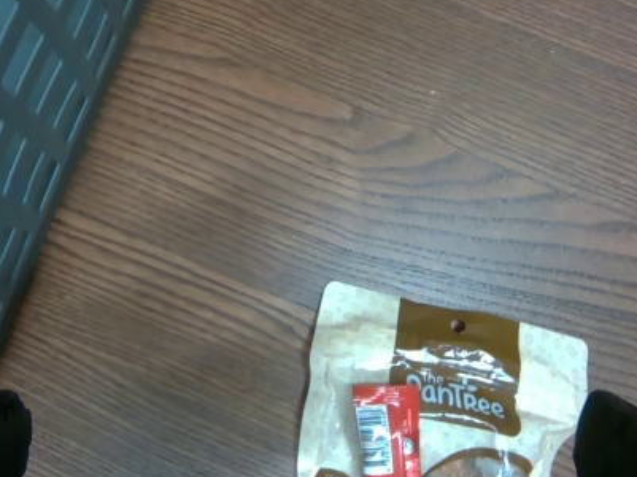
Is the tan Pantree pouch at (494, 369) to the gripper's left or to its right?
right

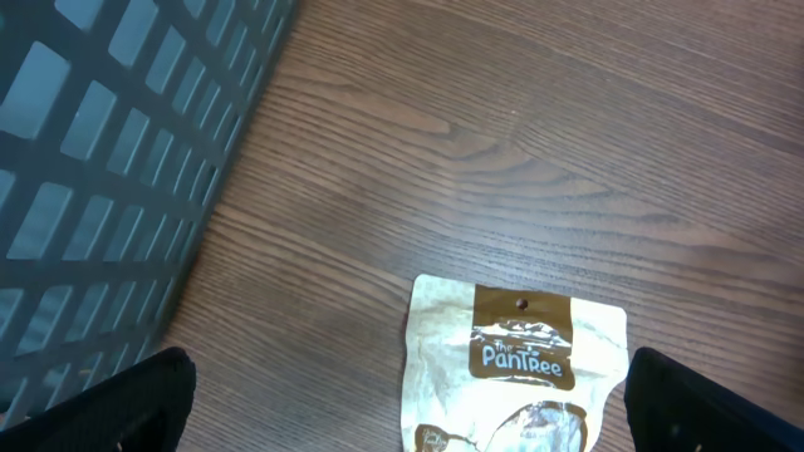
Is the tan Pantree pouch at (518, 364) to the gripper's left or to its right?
right

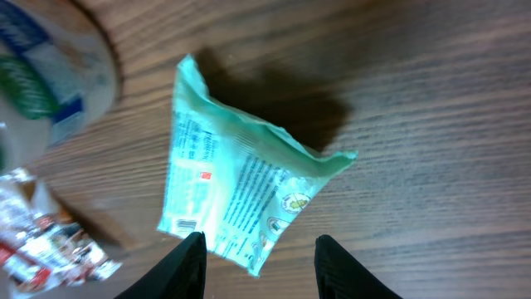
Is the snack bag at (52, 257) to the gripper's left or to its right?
left

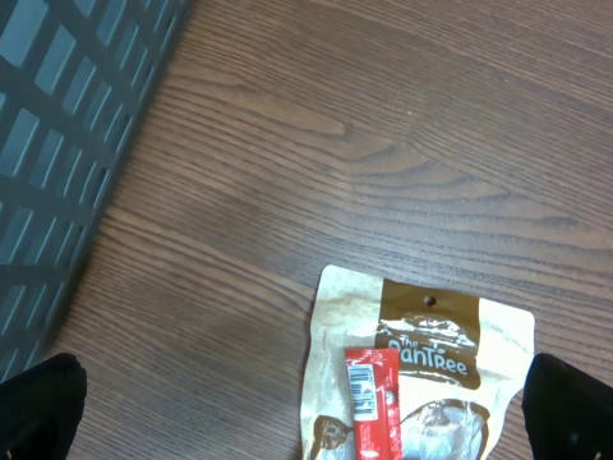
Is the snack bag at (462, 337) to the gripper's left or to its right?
right

